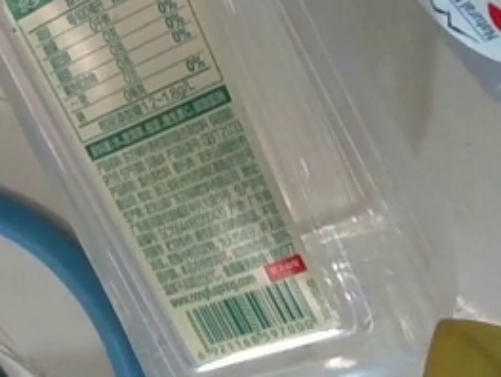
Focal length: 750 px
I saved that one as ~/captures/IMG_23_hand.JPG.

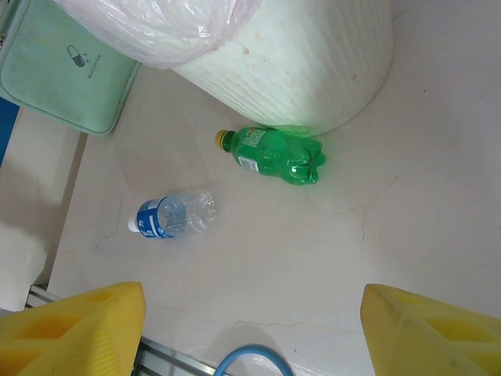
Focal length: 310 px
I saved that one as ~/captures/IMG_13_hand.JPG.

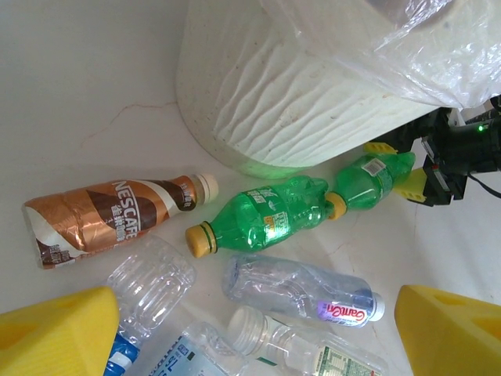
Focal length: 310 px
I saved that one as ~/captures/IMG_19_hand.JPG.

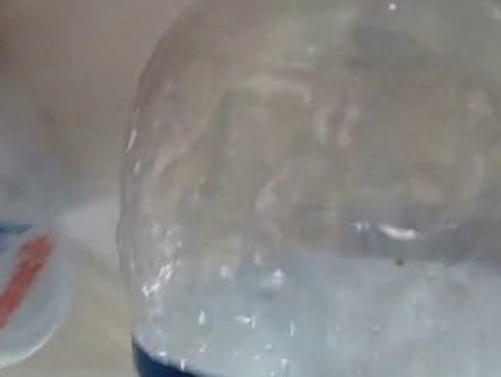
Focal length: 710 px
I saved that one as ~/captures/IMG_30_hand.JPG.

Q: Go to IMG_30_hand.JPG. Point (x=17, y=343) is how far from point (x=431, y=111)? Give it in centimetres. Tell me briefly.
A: Close to 8.1 centimeters.
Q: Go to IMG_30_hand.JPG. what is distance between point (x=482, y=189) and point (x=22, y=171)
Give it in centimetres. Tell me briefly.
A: Approximately 10.3 centimeters.
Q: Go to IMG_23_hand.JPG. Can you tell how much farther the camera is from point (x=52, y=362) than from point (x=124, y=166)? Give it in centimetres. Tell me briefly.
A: It's 9.0 centimeters farther away.
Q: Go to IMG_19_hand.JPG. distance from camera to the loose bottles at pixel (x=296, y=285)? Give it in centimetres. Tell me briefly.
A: The loose bottles at pixel (x=296, y=285) sits about 29.8 centimeters away.
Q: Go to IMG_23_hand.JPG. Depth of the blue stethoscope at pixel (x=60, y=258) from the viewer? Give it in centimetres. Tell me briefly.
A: That's 19.4 centimeters.
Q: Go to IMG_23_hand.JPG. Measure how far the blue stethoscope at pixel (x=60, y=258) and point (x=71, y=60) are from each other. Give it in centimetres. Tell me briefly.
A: Somewhere around 8.8 centimeters.
